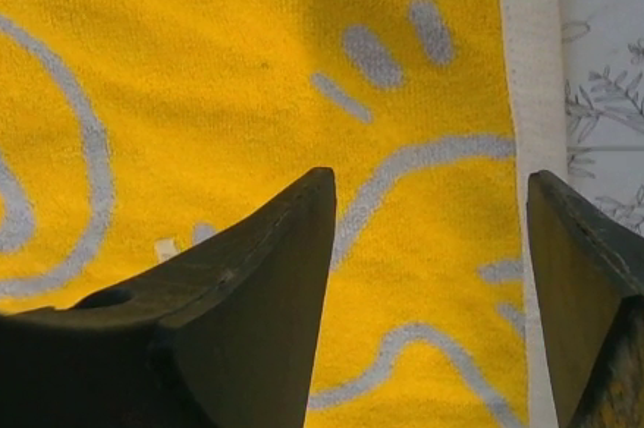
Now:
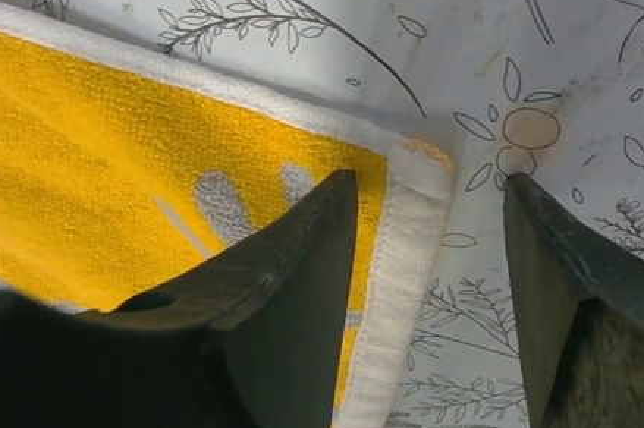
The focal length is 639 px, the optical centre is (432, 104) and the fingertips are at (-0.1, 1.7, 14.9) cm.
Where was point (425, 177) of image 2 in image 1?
out of view
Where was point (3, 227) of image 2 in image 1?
[198, 158]
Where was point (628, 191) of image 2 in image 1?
out of view
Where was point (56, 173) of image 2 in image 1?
[230, 89]
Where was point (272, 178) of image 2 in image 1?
[402, 21]
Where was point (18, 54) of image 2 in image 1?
out of view
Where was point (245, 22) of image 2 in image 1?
out of view
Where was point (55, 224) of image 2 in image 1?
[237, 139]
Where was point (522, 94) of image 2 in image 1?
out of view
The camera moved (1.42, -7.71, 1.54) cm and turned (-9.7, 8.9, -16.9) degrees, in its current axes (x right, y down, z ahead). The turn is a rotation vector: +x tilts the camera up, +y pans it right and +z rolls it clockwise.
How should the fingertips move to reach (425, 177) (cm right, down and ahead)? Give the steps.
In image 1: out of view, so can't triangulate
Depth by eye ≈ 15.3 cm
Right of the camera = (x − centre x) × depth ÷ focal length = (425 − 432) × 15.3 ÷ 639 = -0.2 cm
Down from the camera = (y − centre y) × depth ÷ focal length = (177 − 104) × 15.3 ÷ 639 = 1.7 cm
Offset = (right, down, depth) − fingertips = (-0.2, 1.7, 15.3) − (-0.1, 1.7, 14.9) = (-0.1, 0.0, 0.4) cm
Between the fingers? yes
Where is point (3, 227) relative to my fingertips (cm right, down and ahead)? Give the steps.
In image 1: (198, 158)
Lens distortion: small
Corrected for the turn = (198, 158) rotated by (9.7, -8.9, 16.9) degrees = (86, -41)
Disparity in y = -41 − 227 = -268 px
Pixels from centre = -41 − 104 = -145 px
Depth = (focal length × move down − pixels from centre × move ahead) ÷ disparity = (639 × (-7.71) − (-145) × 1.54) ÷ (-268) = (-4926.69 − (-223.3)) ÷ (-268) = -4703.39 ÷ (-268) = 17.5 cm
Right of the camera ≈ -11.9 cm
Down from the camera ≈ 3.4 cm
Offset = (right, down, depth) − fingertips = (-11.9, 3.4, 17.5) − (-0.1, 1.7, 14.9) = (-11.8, 1.7, 2.6) cm
Between the fingers? no
